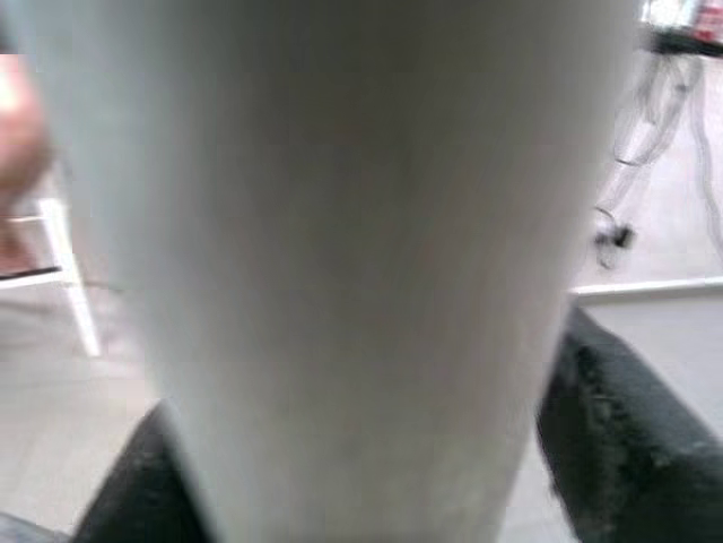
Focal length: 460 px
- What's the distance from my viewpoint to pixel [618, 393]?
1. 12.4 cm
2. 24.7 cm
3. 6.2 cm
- 3. 6.2 cm
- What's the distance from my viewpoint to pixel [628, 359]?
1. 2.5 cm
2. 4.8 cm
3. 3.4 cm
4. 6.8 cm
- 4. 6.8 cm
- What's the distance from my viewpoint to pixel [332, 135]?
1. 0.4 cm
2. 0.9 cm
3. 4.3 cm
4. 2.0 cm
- 3. 4.3 cm
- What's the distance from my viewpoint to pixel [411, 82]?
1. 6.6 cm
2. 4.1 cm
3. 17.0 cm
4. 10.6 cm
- 2. 4.1 cm
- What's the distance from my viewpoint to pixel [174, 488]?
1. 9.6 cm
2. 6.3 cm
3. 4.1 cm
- 2. 6.3 cm
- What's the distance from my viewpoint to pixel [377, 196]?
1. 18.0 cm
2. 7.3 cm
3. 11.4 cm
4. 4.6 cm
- 4. 4.6 cm
